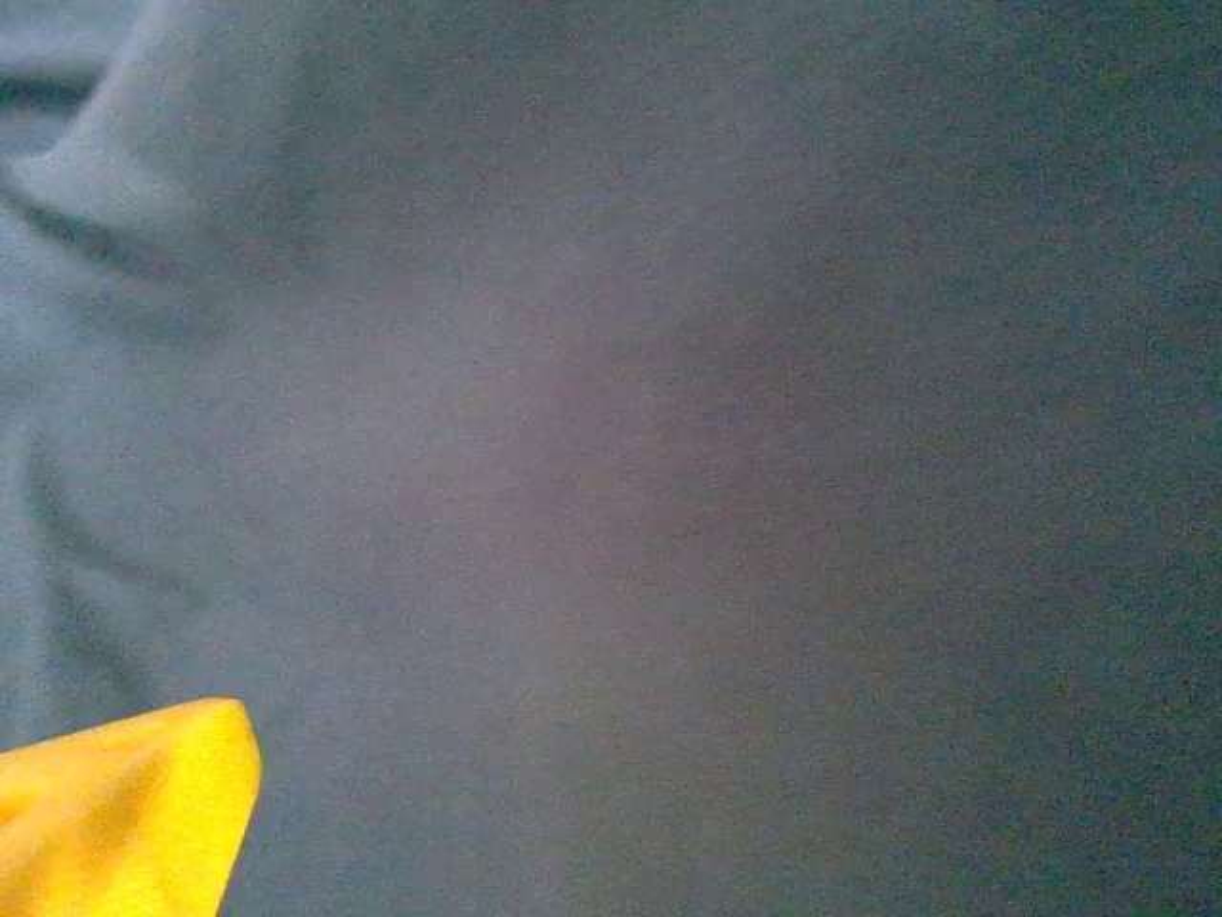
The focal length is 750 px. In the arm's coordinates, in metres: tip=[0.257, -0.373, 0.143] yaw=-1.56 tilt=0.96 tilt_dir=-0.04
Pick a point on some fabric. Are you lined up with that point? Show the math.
Fabric: pixel (524, 543)
Going straight down, the gripper lands at: (599, 799)
Offset right in the picture ~ -0.019 m
Offset up in the picture ~ 0.059 m
Picture right, in the arm's axes = (cos(yaw), sin(yaw)) = (cos(-1.56), sin(-1.56)) = (0.011, -1.000)
Picture up, in the arm's axes = (-sin(yaw), cos(yaw)) = (1.000, 0.011)
Move = offset right * picture right + offset up * picture up = -0.019 * (0.011, -1.000) + 0.059 * (1.000, 0.011) = (0.059, 0.020) m
New position = tip + move = (0.257, -0.373) + (0.059, 0.020) = (0.316, -0.353) m
Distance to move = sqrt(0.059**2 + 0.020**2) = 0.062 m
Lined up (within 0.02 m)? 0.062 >= 0.02, so no
